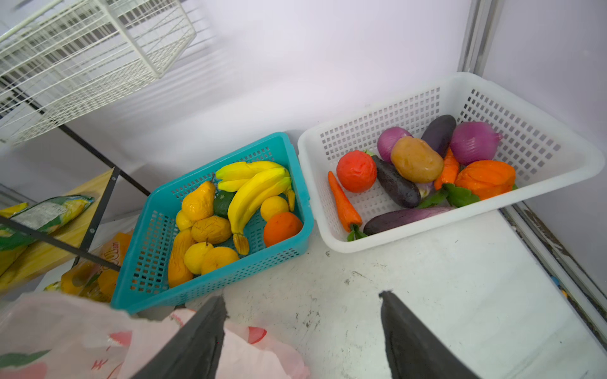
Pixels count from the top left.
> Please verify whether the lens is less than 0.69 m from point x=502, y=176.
yes
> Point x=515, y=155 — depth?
approximately 0.336 m
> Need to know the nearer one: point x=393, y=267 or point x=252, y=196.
point x=393, y=267
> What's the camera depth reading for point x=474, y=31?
approximately 0.360 m
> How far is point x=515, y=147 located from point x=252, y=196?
approximately 0.458 m
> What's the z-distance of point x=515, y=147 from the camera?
approximately 0.334 m
